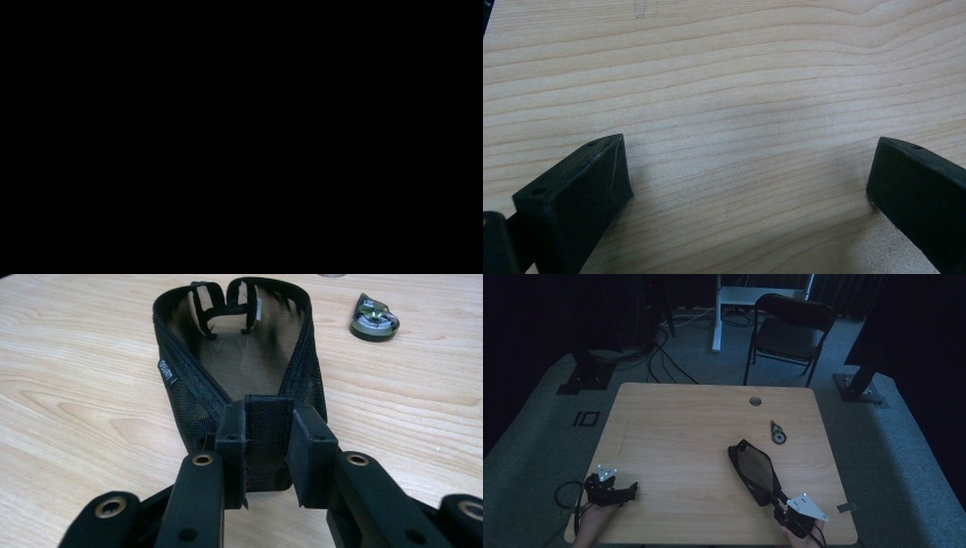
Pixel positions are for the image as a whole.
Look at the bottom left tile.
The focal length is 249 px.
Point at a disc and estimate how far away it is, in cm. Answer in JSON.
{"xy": [375, 322], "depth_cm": 26.8}
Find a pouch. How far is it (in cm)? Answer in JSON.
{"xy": [239, 359], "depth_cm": 24.3}
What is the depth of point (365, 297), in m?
0.313
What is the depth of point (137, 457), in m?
0.180
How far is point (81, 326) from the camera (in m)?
0.317
